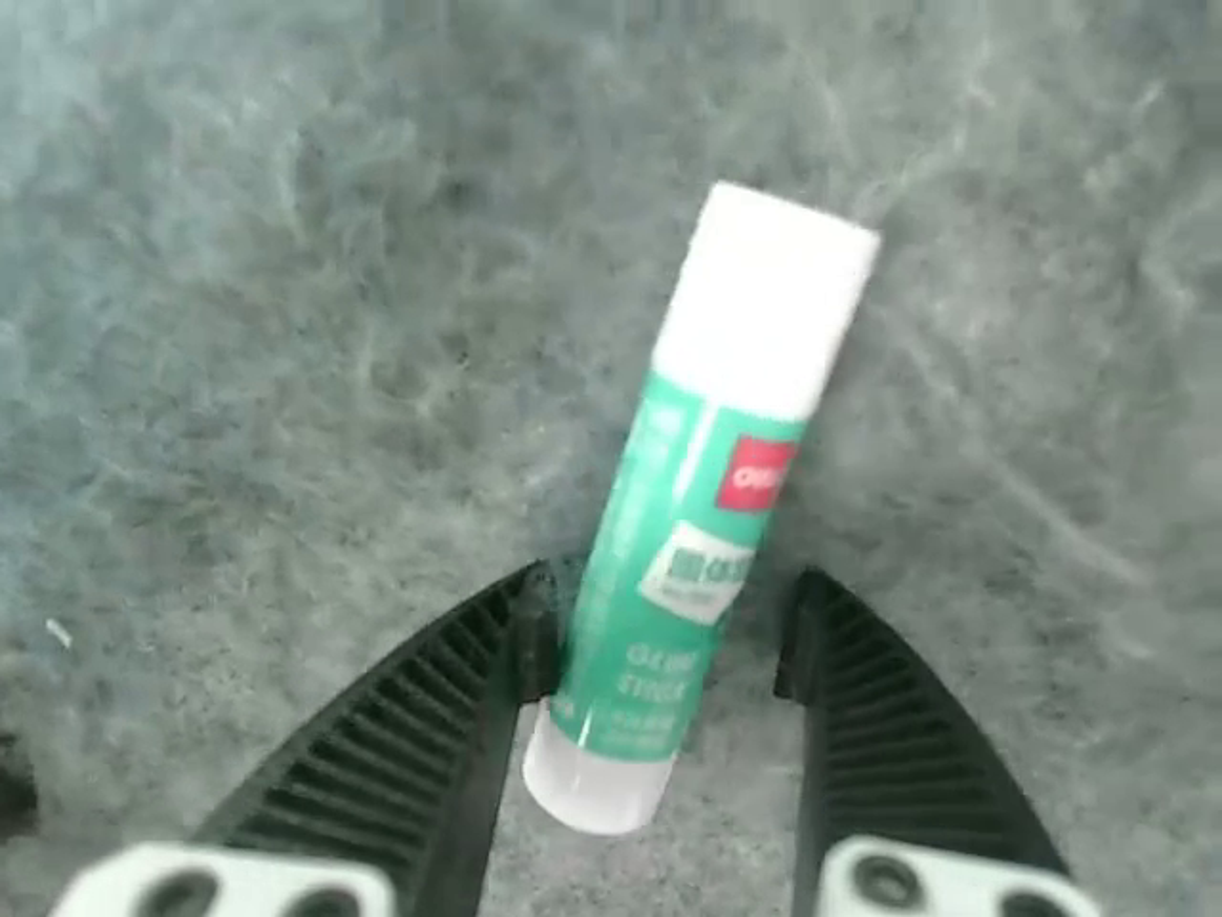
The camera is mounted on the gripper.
Question: How wide is the glue stick where the fingers would close on it? Measure in cm. Number only.
Answer: 2.3

Question: What's the z-distance of the glue stick from the camera? Measure in cm. Number only.
Answer: 11.4

